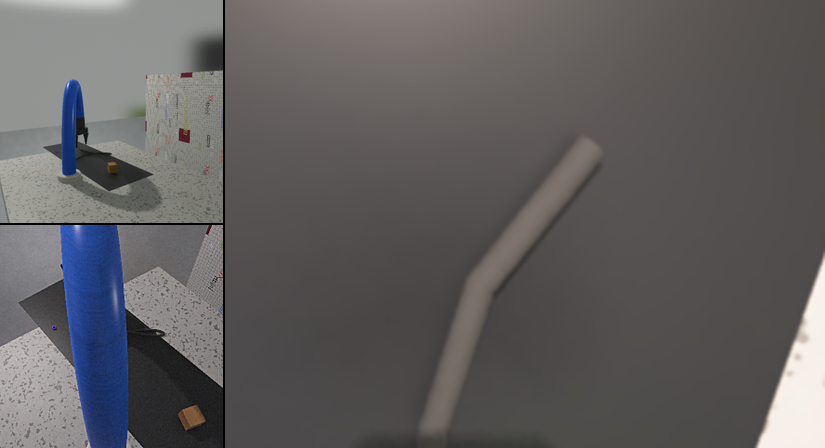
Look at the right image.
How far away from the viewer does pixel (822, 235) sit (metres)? 0.148 metres.
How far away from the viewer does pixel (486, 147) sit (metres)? 0.131 metres.
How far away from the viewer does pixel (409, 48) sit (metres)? 0.125 metres.
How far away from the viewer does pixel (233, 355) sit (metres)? 0.129 metres.
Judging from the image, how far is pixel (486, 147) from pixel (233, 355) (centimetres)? 7.1 centimetres.
